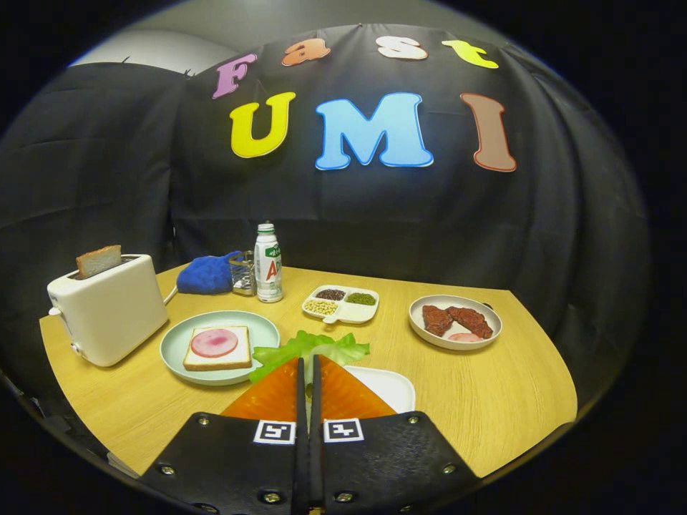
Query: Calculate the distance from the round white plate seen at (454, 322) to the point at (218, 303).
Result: 547 millimeters
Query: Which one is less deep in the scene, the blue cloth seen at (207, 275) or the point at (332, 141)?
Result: the blue cloth seen at (207, 275)
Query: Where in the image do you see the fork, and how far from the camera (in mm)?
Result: I can't answer that: there isn't a fork in the photo.
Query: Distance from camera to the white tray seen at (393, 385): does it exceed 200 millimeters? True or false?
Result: true
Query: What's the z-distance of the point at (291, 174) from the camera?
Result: 722 millimeters
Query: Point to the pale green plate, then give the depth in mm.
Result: (268, 330), 380 millimeters
